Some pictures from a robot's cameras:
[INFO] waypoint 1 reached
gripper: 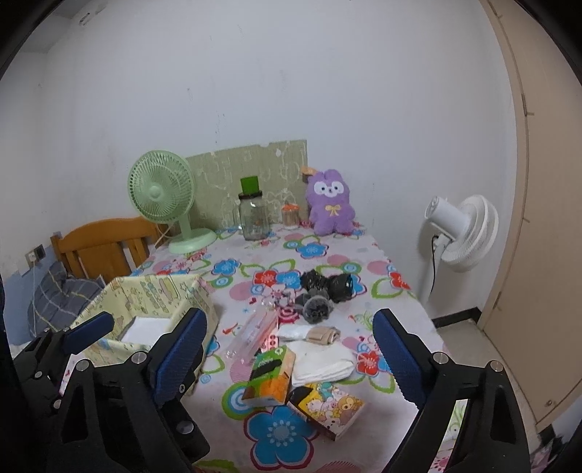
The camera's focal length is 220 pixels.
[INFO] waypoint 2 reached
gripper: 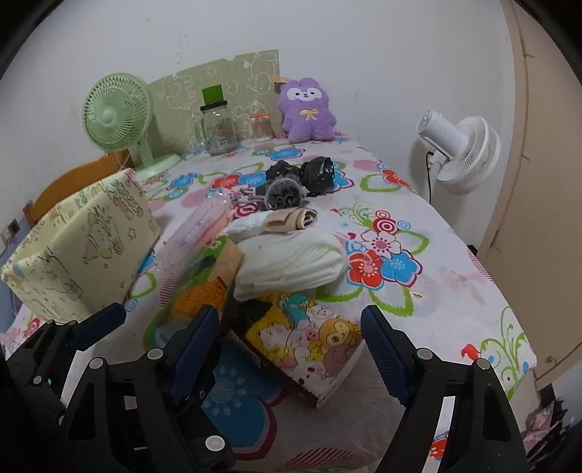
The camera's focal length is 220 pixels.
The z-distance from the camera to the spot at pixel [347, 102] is 0.576 m.
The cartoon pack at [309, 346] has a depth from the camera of 0.108 m.
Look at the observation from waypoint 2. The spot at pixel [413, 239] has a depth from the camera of 0.199 m.
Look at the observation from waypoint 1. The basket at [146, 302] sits 0.339 m from the camera.
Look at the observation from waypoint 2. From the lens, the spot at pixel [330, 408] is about 0.100 m away.
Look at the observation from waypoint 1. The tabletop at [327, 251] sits 0.559 m from the camera.
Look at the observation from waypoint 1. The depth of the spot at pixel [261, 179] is 0.737 m.
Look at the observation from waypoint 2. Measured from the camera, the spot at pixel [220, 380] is 0.119 m away.
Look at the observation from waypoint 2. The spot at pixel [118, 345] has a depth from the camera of 0.138 m.
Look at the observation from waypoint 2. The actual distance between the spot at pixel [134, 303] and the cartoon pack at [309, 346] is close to 0.173 m.
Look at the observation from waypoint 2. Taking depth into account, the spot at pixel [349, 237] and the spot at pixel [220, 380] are 0.168 m apart.
